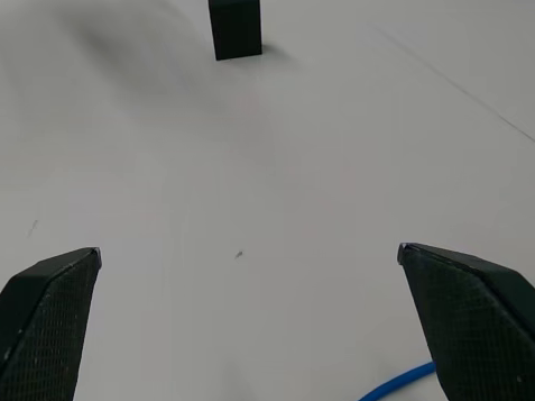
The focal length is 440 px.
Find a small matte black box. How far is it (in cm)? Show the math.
Location: (236, 15)
Opposite edges: (212, 27), (259, 20)
Apparent size = √((259 − 212)² + (27 − 20)²) = 48 px
True size ≈ 4.0 cm
Depth = focal length × true size ÷ apparent size = 440 × 4.0 ÷ 48 = 36.7 cm
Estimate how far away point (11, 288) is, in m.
0.073
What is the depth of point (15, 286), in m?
0.074
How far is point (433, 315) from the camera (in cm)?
8.8
